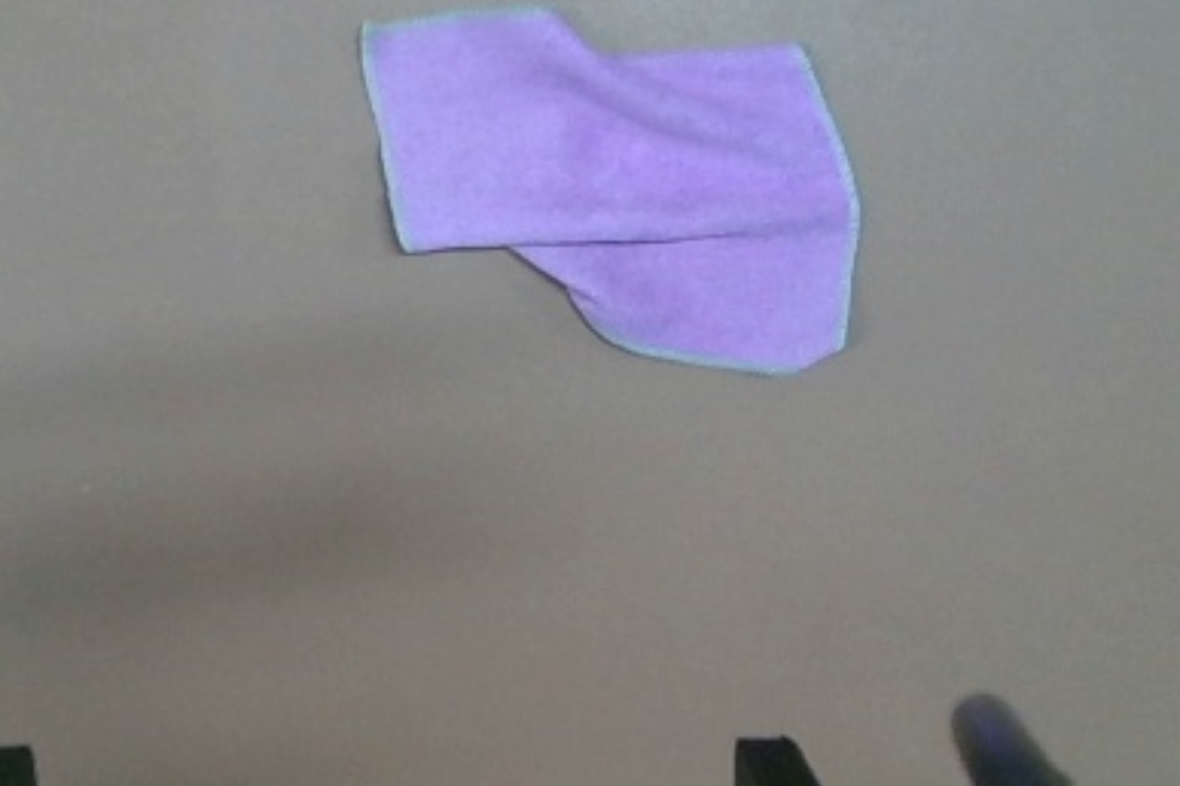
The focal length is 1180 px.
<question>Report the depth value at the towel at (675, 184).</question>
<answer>Measured from the camera, the towel at (675, 184) is 60.9 cm away.</answer>
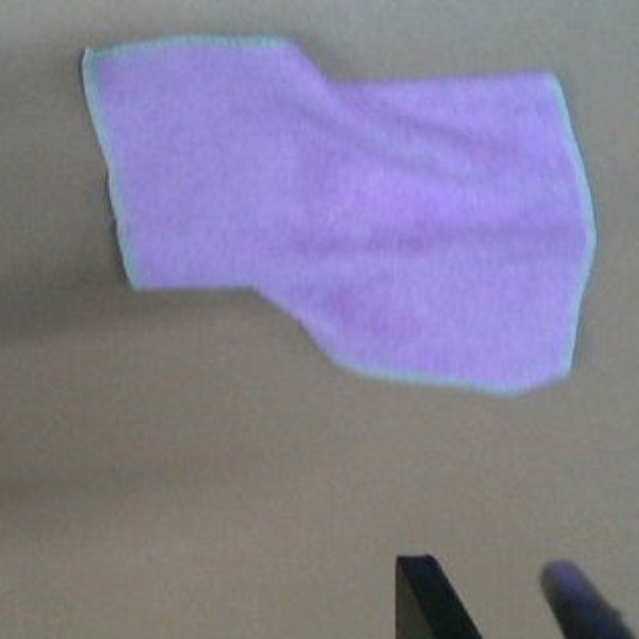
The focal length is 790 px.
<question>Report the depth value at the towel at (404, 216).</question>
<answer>Measured from the camera, the towel at (404, 216) is 39.4 cm away.</answer>
